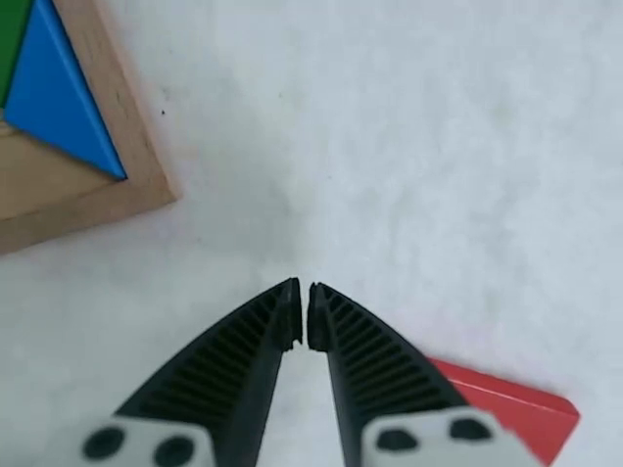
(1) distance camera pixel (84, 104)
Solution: 0.114 m
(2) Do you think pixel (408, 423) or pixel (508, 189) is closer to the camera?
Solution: pixel (408, 423)
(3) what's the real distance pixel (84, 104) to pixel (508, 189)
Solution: 0.118 m
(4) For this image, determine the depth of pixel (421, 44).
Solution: 0.118 m
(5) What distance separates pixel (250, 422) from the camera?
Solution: 0.095 m
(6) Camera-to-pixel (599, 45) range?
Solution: 0.116 m
